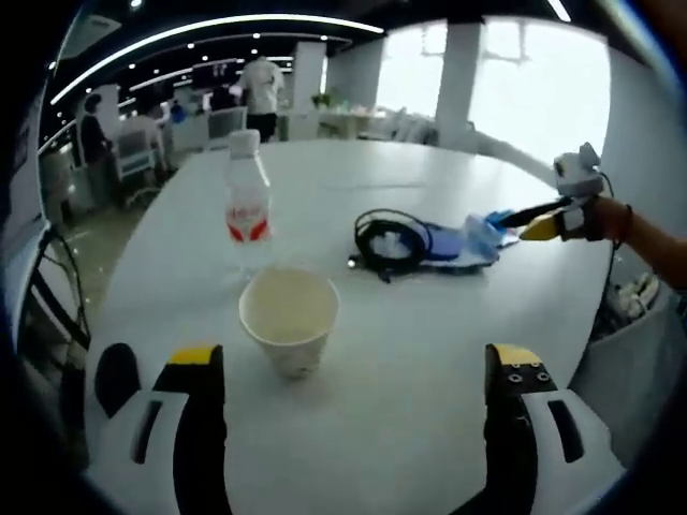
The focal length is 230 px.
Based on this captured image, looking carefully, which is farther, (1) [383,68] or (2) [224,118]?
(1) [383,68]

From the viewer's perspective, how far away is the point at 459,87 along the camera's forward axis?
7.152 feet

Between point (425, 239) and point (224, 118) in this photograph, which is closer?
point (425, 239)

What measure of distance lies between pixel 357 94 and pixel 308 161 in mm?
5004

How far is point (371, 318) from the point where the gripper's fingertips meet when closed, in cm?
12.3

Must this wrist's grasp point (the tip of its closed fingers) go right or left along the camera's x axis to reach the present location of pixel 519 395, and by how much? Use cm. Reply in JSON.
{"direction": "right", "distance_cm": 6.5}

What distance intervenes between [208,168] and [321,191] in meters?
0.443

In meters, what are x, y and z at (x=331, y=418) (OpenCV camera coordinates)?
(-0.017, 0.139, 0.151)

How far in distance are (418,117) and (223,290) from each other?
2.651 metres

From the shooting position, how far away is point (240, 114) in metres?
1.720

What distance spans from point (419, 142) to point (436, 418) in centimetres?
267.5

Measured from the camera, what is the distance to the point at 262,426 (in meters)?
0.135

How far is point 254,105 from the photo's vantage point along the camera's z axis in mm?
1964

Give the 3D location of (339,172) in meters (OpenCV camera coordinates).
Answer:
(-0.036, -0.226, 0.624)

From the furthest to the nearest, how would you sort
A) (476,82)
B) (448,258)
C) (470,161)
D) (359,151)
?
(476,82), (470,161), (359,151), (448,258)

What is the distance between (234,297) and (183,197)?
15.10 inches

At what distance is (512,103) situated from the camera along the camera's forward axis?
1.675 metres

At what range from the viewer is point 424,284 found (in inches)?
11.58

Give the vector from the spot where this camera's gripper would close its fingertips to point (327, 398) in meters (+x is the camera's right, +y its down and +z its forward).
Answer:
(-0.018, 0.076, 0.042)

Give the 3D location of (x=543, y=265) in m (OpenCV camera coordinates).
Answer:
(0.418, 0.031, 0.366)

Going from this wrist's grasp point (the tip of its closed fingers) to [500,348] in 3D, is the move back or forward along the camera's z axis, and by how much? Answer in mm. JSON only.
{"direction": "back", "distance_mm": 36}

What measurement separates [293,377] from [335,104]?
3.901 m

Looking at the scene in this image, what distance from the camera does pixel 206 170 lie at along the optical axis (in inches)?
23.67

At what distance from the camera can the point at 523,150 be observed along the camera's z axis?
5.874ft

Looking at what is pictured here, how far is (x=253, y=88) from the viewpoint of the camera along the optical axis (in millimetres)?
1846

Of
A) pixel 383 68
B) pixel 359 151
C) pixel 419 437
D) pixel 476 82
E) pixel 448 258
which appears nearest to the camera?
pixel 419 437

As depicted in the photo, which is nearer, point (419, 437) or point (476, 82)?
point (419, 437)
